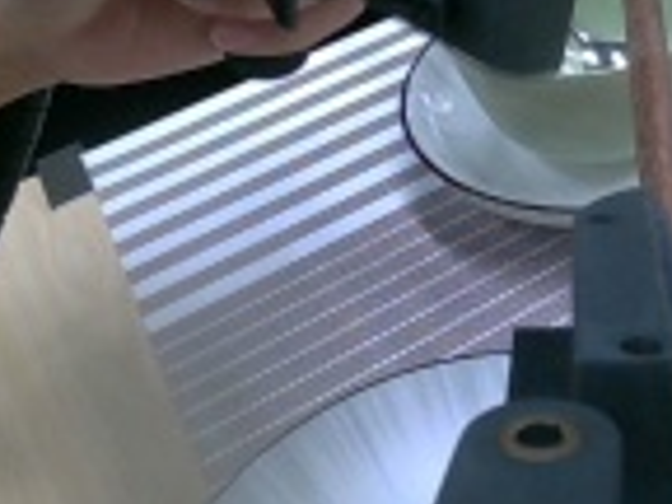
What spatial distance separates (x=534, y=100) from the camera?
0.366 metres

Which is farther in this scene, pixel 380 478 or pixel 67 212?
pixel 67 212

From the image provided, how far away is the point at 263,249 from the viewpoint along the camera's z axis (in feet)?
1.475

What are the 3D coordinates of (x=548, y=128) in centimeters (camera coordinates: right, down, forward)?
(8.0, -4.7, 37.8)

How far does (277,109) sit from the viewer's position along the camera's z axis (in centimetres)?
52.8

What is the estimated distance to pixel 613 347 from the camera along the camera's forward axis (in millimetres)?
77

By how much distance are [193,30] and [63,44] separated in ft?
0.111

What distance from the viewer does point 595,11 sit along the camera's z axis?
43.7 centimetres

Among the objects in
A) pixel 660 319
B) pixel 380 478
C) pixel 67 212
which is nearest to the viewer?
pixel 660 319

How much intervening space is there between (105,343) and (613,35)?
9.79 inches

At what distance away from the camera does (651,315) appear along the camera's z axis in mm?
80

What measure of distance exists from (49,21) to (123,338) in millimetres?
175

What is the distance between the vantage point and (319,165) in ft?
1.578

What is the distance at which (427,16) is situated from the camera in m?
0.179

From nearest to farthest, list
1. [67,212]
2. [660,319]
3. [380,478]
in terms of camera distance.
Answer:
1. [660,319]
2. [380,478]
3. [67,212]

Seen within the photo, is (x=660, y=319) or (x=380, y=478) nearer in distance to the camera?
(x=660, y=319)

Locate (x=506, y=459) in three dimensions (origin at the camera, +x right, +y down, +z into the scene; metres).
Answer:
(0.011, 0.014, 0.068)

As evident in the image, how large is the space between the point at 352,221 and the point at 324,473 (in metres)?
0.152

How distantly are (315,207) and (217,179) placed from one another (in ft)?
0.202

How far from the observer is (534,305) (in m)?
0.373

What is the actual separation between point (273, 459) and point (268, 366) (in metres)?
0.088

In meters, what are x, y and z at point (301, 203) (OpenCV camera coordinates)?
(-0.013, -0.022, 0.465)
